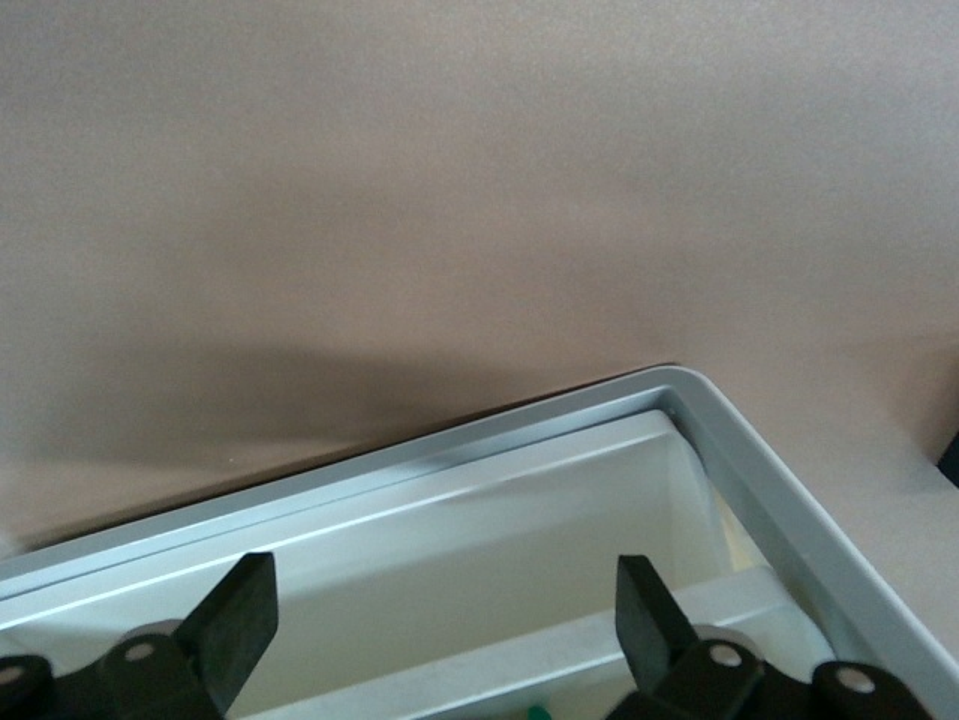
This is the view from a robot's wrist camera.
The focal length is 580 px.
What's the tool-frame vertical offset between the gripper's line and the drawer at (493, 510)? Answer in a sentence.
The up/down move of the end effector in its own frame that lines it up with the drawer at (493, 510) is 0.9 cm up.
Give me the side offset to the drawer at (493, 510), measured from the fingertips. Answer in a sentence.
The lateral offset of the drawer at (493, 510) from the gripper fingertips is 1.4 cm right.
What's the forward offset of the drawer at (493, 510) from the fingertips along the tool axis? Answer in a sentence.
The drawer at (493, 510) lies ahead of the gripper tips, along the gripper axis, by 3.9 cm.
